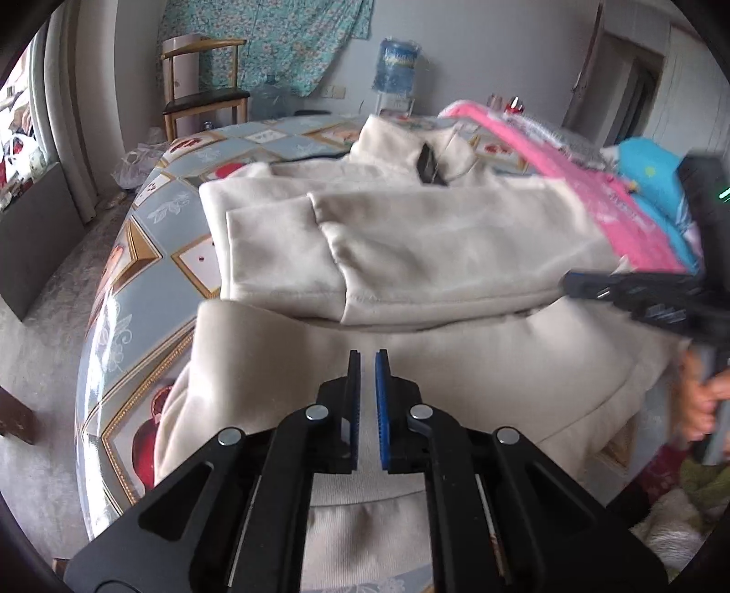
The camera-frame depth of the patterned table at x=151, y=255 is 18.8 cm.
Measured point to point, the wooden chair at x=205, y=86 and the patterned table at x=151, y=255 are 181.7 cm apart.
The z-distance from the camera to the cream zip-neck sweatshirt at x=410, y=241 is 22.7 cm.
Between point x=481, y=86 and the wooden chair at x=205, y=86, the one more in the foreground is the wooden chair at x=205, y=86.
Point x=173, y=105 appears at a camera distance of 83.0 cm.
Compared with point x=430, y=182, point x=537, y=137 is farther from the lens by 35.7 cm.
